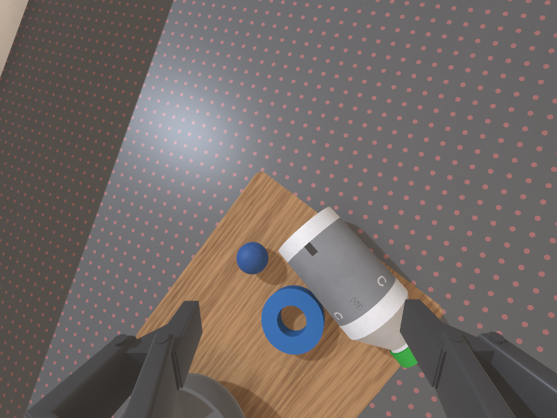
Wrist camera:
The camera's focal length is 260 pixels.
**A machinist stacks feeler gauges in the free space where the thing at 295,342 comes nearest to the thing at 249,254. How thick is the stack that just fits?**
~2.7 centimeters.

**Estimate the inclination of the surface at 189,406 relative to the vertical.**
~89 deg.

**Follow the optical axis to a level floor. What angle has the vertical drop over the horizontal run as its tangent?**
~75 deg.

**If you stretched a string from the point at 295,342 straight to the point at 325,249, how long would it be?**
~11.7 centimeters.

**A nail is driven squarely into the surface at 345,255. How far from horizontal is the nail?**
~64 deg.

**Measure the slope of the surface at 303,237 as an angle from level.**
~3 deg.

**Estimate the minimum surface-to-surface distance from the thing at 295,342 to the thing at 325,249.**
~1.0 centimeters.

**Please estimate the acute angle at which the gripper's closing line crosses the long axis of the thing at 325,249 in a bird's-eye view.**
~50 deg.

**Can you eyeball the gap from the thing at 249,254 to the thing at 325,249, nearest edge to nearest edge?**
~2.0 centimeters.

